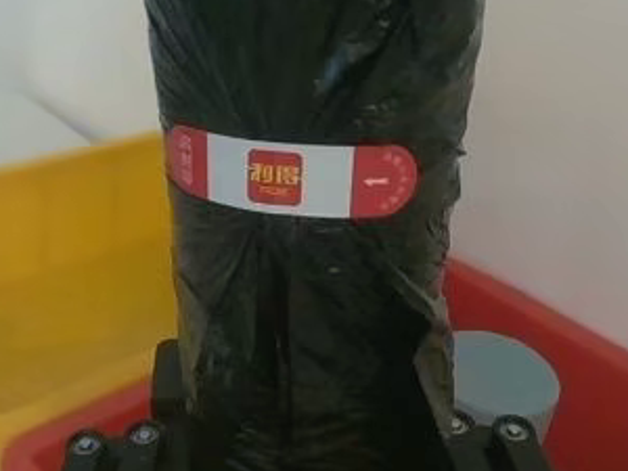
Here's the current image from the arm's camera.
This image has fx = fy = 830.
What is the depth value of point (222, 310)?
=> 12.7 cm.
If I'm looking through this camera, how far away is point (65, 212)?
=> 45.4 cm.
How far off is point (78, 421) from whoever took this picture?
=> 27.2 cm.
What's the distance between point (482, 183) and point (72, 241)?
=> 22.9 cm.
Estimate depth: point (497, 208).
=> 39.4 cm.
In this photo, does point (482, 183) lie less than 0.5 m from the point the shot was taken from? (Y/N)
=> Y.
